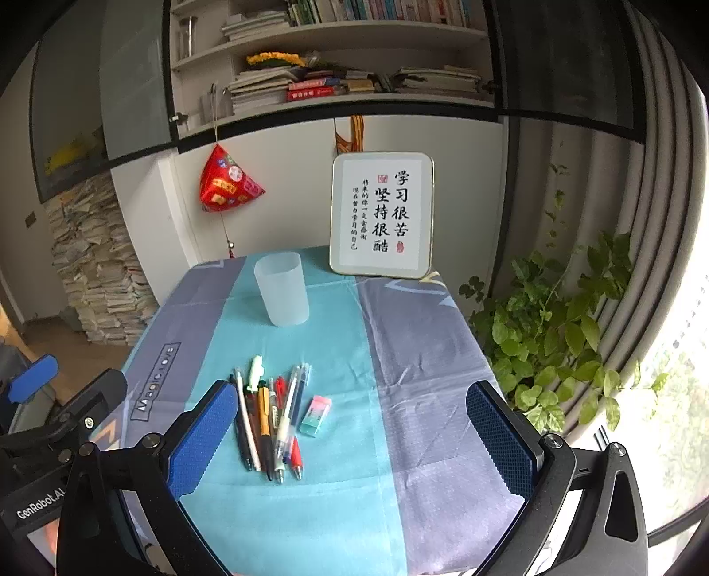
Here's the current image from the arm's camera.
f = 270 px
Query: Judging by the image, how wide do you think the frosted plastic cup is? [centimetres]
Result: 6.5 cm
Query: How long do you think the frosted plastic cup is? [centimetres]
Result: 11.4 cm
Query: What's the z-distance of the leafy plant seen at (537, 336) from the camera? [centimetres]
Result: 51.2 cm
